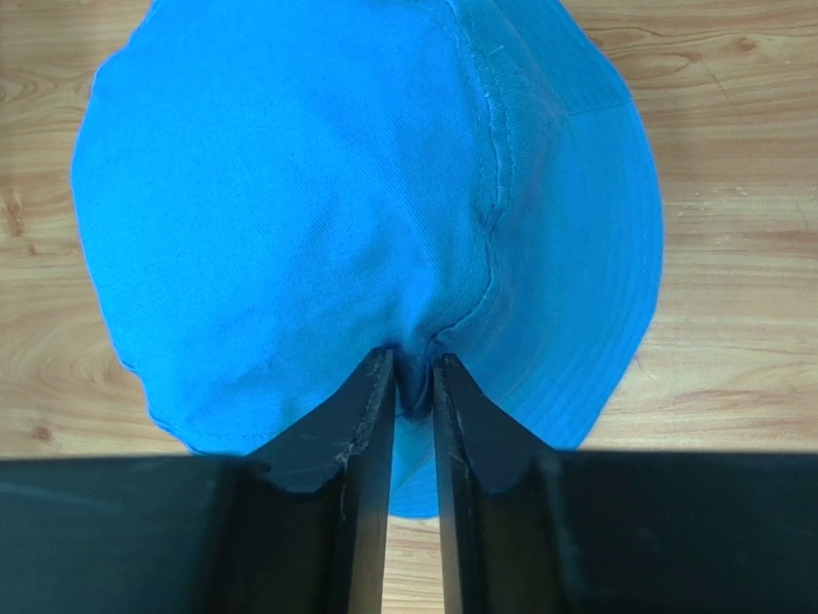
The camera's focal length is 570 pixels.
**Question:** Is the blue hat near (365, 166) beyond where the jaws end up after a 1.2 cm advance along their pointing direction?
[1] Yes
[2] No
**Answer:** 1

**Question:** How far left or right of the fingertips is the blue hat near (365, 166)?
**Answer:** 1.1 cm to the left.

